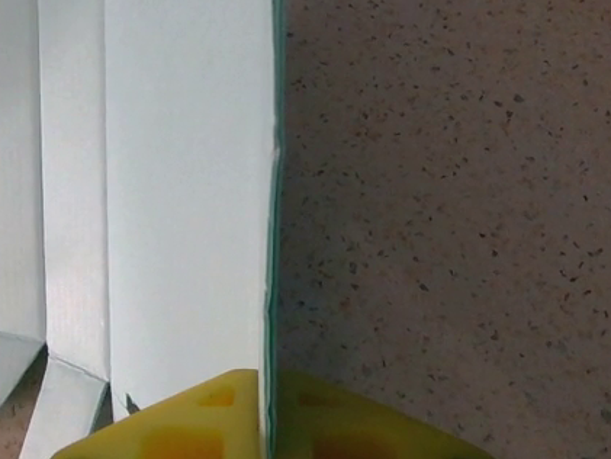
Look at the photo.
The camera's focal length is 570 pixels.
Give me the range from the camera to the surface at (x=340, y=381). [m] That's 0.22 m.
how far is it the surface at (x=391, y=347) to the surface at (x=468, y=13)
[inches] My estimate is 6 in.
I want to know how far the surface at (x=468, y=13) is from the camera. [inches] Somewhere near 11 in.
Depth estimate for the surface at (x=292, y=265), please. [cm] Close to 24 cm.
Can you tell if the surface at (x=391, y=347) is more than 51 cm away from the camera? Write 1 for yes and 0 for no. 0
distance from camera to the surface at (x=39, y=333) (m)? I'd estimate 0.19 m.
